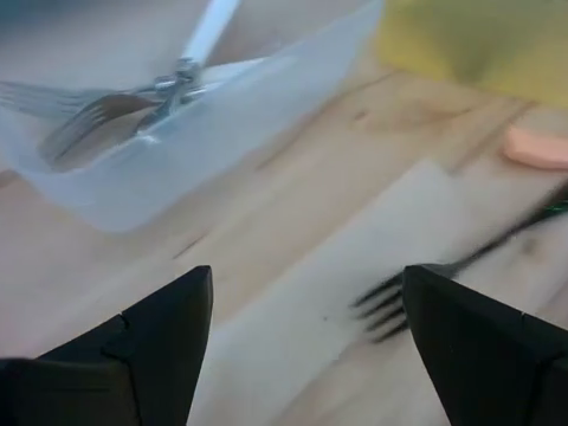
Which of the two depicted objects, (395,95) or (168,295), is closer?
(168,295)

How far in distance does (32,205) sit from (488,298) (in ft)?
0.645

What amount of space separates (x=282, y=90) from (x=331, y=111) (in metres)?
0.051

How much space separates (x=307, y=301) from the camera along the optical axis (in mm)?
178

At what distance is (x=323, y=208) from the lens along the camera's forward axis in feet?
0.657

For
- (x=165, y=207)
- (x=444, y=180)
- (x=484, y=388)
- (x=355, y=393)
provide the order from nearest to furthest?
(x=484, y=388)
(x=355, y=393)
(x=165, y=207)
(x=444, y=180)

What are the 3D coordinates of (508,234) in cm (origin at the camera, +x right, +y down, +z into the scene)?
(11.9, 1.2, 20.5)

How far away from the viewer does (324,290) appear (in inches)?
7.12

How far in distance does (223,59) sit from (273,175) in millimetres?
83

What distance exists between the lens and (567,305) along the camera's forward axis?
19.1 centimetres

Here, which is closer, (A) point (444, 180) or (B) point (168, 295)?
(B) point (168, 295)

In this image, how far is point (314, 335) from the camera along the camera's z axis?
0.171 metres

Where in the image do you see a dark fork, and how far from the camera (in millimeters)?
(465,263), 195 millimeters

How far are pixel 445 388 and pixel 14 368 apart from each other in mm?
84

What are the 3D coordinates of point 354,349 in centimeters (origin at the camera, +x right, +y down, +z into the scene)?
(3.1, 6.1, 17.0)

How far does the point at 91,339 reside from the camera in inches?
2.52

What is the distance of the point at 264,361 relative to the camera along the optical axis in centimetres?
16.4

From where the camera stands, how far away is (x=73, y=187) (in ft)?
0.452
